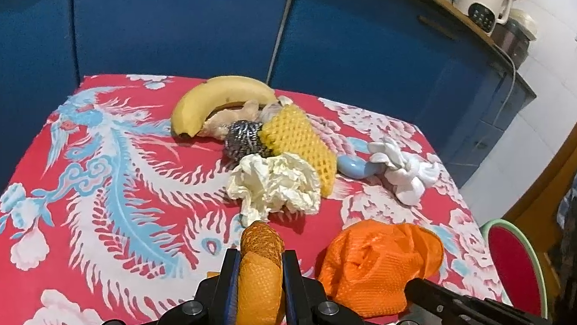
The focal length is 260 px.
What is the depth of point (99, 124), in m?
0.25
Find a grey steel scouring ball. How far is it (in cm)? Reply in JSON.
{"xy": [244, 142], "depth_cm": 22.1}
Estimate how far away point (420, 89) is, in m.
0.59
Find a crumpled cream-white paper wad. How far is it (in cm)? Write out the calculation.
Pixel: (274, 185)
Opposite edges: (225, 195), (318, 177)
Apparent size = √((318 − 225)² + (195 − 177)²) = 95 px
Real size ≈ 7.3 cm
Distance from the camera = focal length × real size ÷ apparent size = 260 × 7.3 ÷ 95 = 20.0 cm
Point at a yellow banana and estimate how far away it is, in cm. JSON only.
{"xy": [222, 97], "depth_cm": 28.9}
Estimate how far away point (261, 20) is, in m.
0.40
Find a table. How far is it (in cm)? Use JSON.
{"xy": [107, 221], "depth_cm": 17.8}
